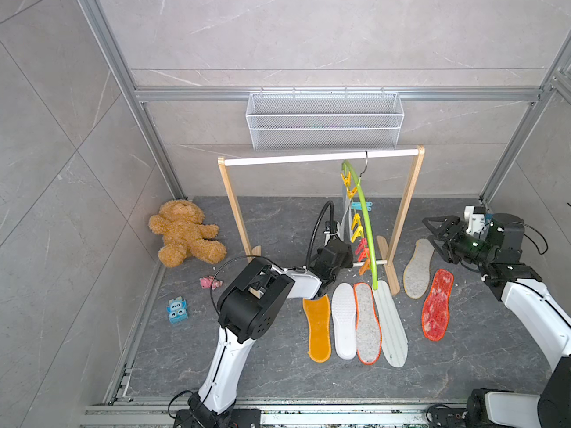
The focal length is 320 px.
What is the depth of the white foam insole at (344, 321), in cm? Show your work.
Endpoints: (344, 283), (344, 359)
Physical size ≈ 22.2 cm
Size in pixels = 359 - 283 = 76 px
Depth = focal length · physical size / size in pixels = 320 · 22.2 / 76 = 93.5 cm
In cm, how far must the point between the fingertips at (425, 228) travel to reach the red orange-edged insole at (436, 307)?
27.2
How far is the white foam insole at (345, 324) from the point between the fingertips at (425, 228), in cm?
34.8
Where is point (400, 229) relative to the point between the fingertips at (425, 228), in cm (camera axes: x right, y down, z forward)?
-5.2, 0.3, 5.1
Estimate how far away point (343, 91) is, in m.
0.91
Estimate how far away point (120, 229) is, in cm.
91.3
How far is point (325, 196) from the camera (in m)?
1.24
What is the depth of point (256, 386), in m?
0.81
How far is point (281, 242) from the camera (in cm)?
110.3
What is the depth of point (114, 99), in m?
0.88
